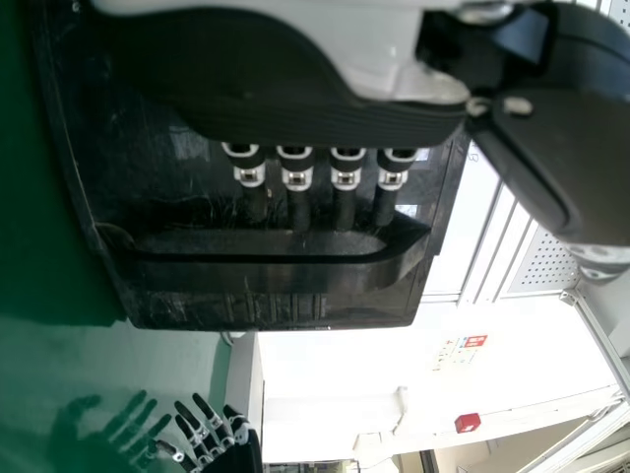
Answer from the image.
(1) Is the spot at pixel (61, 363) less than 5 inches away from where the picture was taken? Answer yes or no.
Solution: no
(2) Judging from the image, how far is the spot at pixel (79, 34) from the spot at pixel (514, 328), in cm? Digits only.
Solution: 109.6
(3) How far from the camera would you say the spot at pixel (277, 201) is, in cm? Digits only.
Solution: 21.1
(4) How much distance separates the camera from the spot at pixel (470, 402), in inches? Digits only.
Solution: 45.5
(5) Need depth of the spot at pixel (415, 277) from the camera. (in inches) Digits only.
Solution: 10.5
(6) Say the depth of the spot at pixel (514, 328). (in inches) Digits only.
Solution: 37.8
